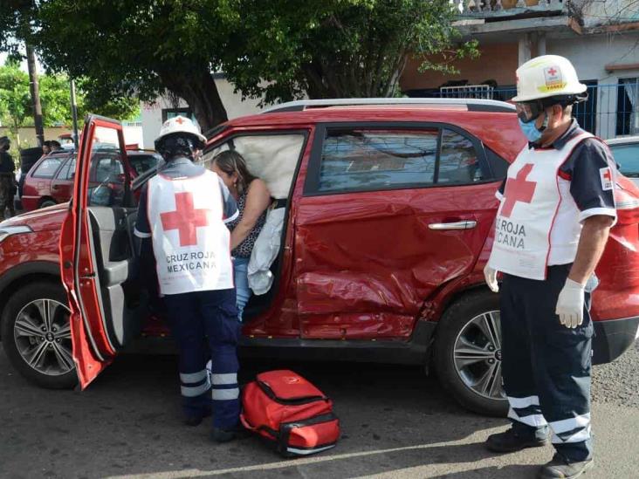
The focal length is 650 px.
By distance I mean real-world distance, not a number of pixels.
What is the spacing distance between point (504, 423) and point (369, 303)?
42.4 inches

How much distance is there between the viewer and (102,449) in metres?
3.65

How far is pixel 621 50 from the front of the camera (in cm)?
1334

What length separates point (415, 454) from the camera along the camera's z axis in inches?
140

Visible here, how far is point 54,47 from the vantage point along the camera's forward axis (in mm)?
10688

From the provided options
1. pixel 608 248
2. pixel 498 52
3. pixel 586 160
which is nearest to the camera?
pixel 586 160

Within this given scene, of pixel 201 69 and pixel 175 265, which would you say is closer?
pixel 175 265

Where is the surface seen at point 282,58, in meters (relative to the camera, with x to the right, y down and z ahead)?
(-0.53, -2.58, 9.30)

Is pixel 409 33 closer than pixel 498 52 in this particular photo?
Yes

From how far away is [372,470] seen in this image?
3.39 m

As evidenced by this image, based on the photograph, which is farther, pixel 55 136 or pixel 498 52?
pixel 55 136

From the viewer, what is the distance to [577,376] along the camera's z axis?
3.12 m

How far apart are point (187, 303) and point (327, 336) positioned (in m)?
0.87

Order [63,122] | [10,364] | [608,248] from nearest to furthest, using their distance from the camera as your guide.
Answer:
[608,248] < [10,364] < [63,122]

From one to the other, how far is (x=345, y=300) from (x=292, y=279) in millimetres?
343

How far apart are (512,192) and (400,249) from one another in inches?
32.5

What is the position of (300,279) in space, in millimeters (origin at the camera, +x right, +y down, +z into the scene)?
(-114, 244, 3965)

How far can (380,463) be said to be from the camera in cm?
346

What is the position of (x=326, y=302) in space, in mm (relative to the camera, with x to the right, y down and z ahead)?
(45, 380, 3949)

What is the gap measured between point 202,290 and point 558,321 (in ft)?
6.18

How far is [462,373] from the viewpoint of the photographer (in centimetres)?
390

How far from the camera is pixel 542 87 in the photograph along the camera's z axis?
3.05 m

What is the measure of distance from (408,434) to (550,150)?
180 centimetres
